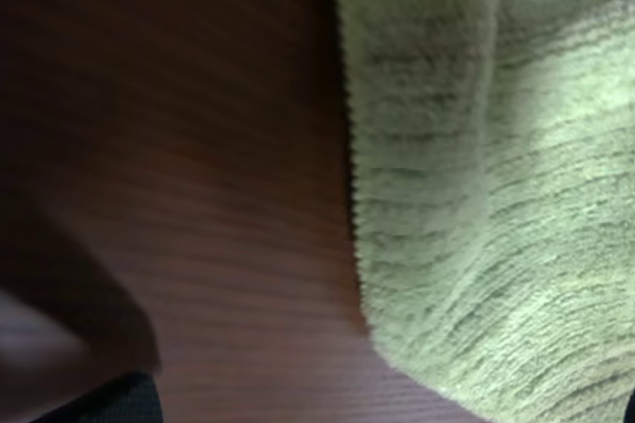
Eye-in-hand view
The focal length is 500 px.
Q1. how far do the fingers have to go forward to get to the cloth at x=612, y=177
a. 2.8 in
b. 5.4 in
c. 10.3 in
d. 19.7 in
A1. a. 2.8 in

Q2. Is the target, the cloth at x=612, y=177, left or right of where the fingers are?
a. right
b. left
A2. a. right

